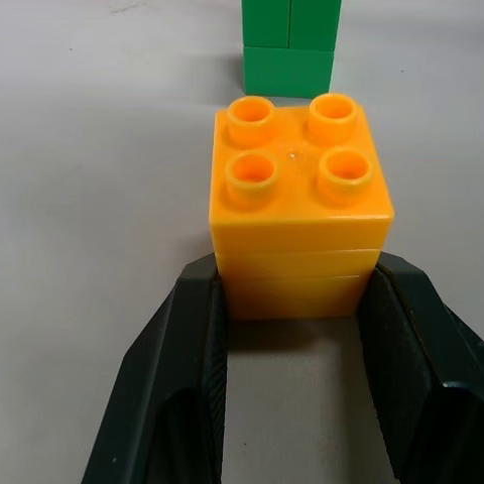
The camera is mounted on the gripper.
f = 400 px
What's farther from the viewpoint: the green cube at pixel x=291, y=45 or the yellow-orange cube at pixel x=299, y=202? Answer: green cube
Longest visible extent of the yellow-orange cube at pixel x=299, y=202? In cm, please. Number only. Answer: 5.0
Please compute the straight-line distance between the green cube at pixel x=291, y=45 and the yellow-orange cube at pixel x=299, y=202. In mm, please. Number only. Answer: 92
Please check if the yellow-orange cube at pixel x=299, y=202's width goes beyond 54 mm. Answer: No.
